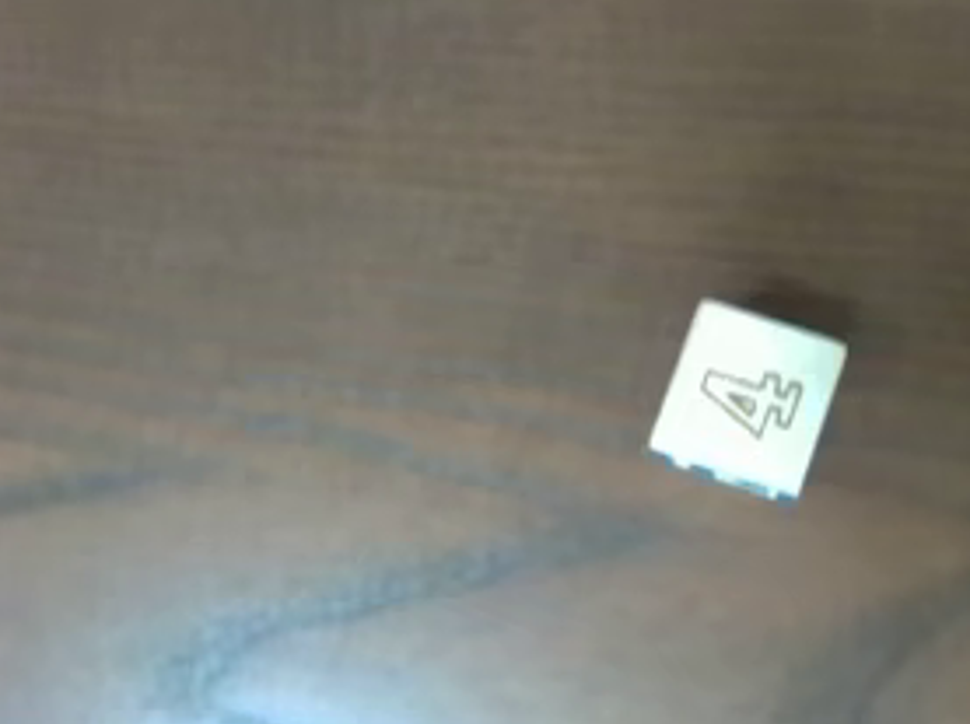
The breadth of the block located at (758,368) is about 3 cm.
